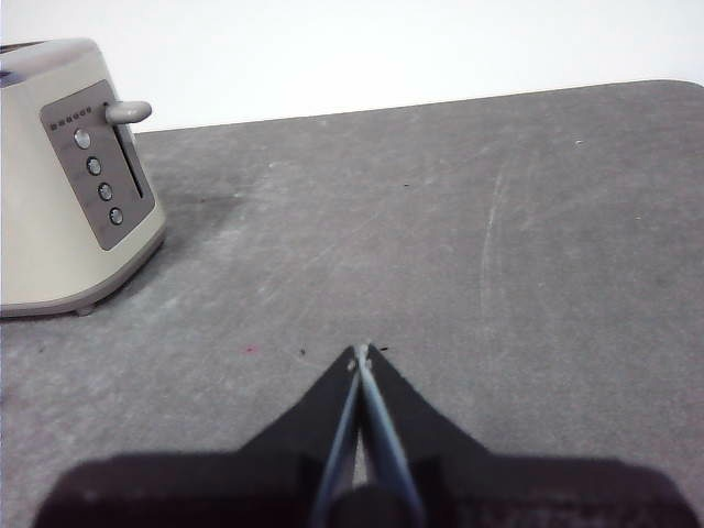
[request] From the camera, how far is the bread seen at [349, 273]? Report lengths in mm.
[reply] I don't see any bread in this image.
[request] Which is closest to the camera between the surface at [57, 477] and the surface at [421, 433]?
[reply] the surface at [421, 433]
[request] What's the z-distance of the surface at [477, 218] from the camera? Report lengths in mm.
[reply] 432 millimetres
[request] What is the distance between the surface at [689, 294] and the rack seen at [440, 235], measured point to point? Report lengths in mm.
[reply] I don't see any rack in this image.
